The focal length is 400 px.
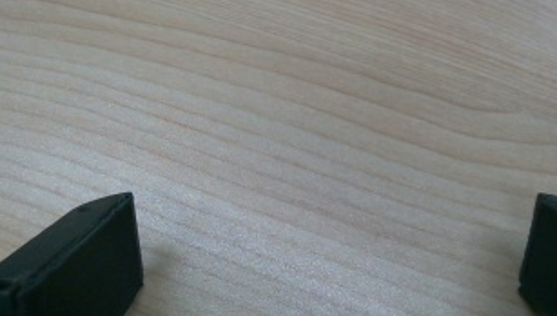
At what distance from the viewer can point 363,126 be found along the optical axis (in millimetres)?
116

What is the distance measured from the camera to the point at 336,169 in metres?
0.110

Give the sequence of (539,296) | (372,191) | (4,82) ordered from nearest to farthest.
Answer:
(539,296) < (372,191) < (4,82)

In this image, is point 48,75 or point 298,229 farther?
point 48,75

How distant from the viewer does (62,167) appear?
0.114m

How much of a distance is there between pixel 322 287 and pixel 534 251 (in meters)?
0.047

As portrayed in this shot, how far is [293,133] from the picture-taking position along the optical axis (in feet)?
0.381

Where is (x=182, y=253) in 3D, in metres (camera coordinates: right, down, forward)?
(-0.024, 0.024, 0.100)

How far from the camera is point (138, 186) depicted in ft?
0.360

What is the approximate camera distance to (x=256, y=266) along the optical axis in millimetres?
97

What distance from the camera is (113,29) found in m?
0.140

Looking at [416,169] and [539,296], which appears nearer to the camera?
[539,296]

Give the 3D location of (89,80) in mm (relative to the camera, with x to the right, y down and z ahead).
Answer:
(-60, -24, 129)

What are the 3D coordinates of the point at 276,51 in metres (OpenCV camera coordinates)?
(0.000, -0.035, 0.132)

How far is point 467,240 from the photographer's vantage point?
0.321ft

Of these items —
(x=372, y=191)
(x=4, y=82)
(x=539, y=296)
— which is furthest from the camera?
(x=4, y=82)

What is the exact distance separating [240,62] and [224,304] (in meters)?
0.076

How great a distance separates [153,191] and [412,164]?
7.2cm

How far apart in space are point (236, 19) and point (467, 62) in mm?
79

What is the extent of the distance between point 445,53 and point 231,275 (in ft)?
0.319

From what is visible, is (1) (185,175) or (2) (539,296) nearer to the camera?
(2) (539,296)

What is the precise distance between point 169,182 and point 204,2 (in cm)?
7.2

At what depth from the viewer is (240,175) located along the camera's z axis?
110mm
